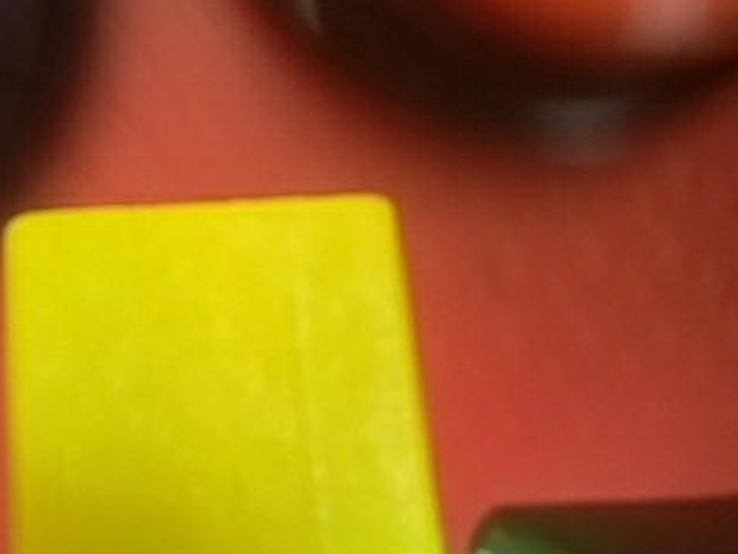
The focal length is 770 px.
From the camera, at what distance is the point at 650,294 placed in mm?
138

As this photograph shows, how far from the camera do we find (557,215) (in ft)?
0.44

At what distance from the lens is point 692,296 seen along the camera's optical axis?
0.14 m

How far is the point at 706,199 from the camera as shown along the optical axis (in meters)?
0.14

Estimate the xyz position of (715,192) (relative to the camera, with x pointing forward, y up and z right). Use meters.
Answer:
(0.139, 0.014, 0.058)

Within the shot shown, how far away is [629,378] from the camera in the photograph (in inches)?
5.44

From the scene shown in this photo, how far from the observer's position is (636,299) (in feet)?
0.45

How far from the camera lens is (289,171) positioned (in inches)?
4.92

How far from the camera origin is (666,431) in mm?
140

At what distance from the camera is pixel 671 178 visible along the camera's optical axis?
0.450 feet
